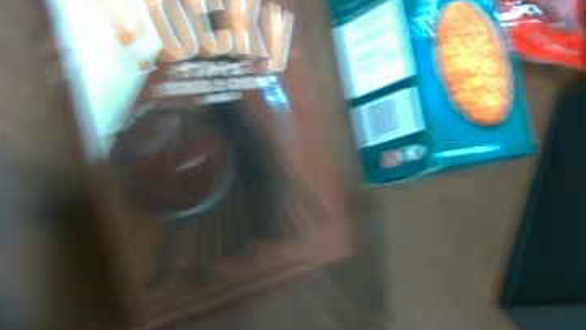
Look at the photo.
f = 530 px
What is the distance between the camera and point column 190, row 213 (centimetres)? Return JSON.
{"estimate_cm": 15.3}
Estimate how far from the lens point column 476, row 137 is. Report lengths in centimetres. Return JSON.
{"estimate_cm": 21.2}
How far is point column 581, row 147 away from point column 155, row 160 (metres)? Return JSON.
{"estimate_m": 0.259}
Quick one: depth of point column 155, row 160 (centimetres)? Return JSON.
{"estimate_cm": 15.1}
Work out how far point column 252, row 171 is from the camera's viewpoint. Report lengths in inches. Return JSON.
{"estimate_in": 6.5}
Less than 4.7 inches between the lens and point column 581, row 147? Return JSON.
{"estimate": false}
